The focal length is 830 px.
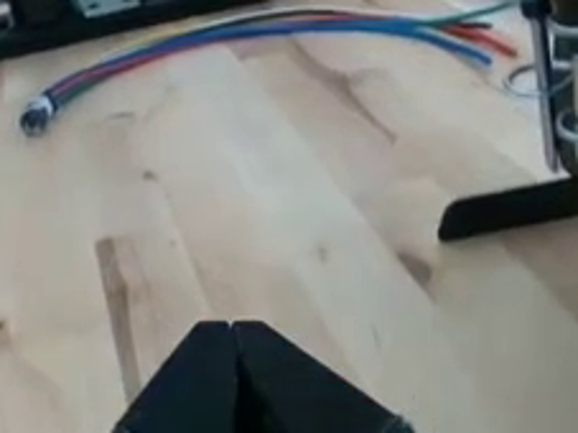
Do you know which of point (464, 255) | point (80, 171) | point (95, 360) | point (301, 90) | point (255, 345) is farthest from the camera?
point (301, 90)

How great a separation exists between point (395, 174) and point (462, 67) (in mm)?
142

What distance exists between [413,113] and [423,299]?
179 mm

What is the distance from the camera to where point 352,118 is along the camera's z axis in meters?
0.51

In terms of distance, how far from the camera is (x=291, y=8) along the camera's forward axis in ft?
2.21

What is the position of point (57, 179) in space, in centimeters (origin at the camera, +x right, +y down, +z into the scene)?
(-14.1, -2.2, 48.1)

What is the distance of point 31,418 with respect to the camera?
1.025ft

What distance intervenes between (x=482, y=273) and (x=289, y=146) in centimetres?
15.7

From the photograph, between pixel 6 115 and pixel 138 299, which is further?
pixel 6 115

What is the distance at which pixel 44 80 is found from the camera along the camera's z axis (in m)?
0.63

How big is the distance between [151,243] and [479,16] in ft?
1.10

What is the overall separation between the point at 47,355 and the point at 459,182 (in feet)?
0.73

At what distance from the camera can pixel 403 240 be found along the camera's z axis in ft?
1.30

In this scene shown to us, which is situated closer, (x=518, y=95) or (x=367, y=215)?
(x=367, y=215)

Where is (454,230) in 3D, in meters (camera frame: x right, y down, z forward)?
(0.073, 0.006, 0.391)

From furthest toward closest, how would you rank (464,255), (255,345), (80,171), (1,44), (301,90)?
(1,44) → (301,90) → (80,171) → (464,255) → (255,345)

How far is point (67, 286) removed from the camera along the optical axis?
1.265 ft

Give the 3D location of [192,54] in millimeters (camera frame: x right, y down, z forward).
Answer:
(-77, -126, 636)

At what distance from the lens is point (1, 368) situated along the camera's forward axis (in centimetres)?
33.8

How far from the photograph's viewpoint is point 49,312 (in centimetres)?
37.1

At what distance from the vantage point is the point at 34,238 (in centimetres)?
42.6

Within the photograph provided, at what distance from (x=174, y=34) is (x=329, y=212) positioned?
324mm

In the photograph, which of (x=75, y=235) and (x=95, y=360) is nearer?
(x=95, y=360)
